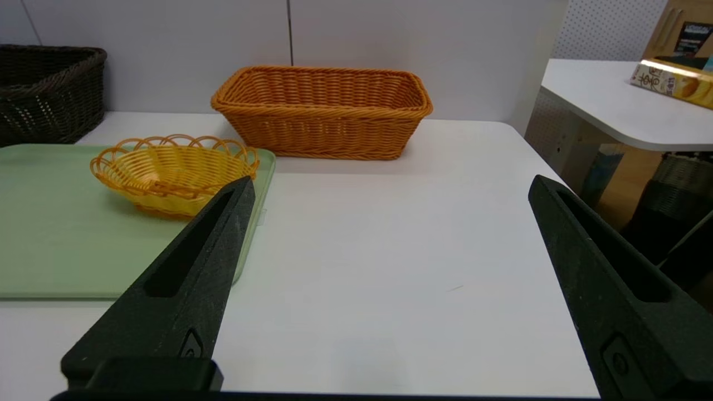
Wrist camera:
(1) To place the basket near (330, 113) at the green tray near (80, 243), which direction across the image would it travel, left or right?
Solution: left
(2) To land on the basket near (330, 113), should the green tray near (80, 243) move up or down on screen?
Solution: up
